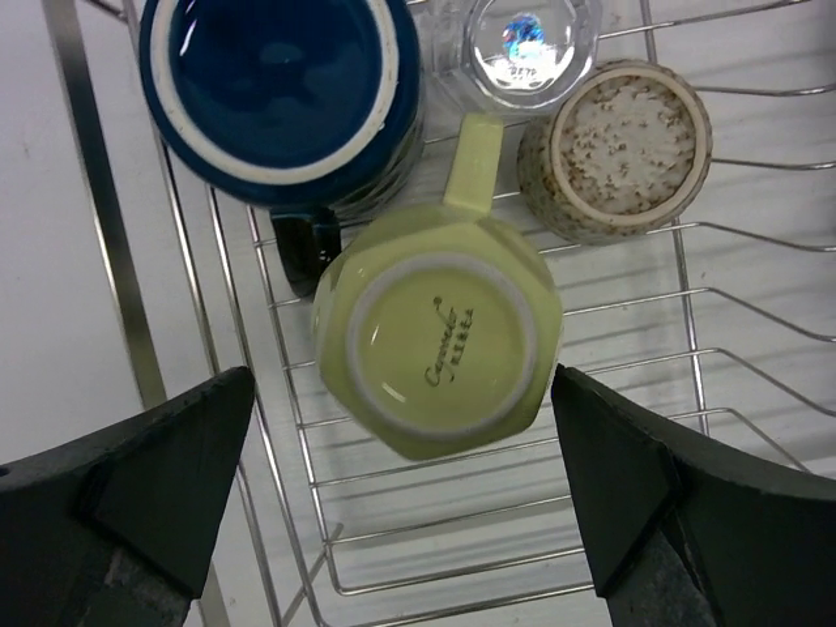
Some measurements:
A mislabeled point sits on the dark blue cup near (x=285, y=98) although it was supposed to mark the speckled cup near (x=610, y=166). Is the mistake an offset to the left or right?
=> Left.
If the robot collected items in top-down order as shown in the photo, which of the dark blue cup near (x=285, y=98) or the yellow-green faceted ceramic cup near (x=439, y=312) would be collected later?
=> The yellow-green faceted ceramic cup.
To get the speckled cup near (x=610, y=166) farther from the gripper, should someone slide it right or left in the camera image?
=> Right.
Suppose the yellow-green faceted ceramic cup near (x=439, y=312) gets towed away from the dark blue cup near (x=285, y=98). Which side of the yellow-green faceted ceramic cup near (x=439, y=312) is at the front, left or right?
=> Right.
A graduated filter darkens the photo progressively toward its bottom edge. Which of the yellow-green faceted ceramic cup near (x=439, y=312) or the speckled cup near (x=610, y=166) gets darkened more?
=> The yellow-green faceted ceramic cup.
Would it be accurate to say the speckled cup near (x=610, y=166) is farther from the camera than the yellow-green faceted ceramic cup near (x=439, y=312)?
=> Yes.
